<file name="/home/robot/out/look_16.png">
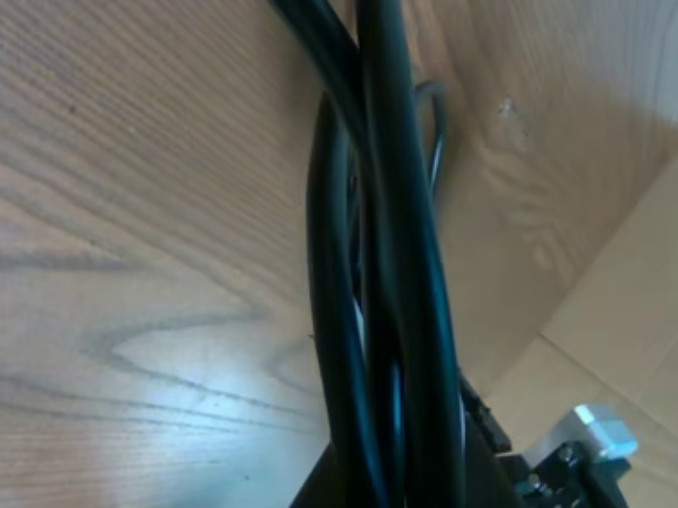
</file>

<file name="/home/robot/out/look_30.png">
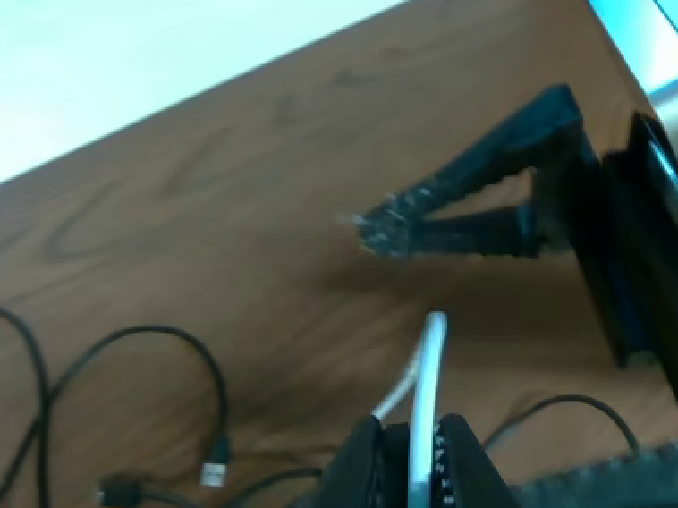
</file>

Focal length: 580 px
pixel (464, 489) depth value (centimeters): 6.9
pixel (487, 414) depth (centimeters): 39.2
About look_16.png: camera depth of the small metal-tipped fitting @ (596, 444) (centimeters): 23.8
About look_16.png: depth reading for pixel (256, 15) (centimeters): 25.7
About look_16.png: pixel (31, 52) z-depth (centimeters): 21.1
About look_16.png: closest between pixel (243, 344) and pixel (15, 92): pixel (15, 92)
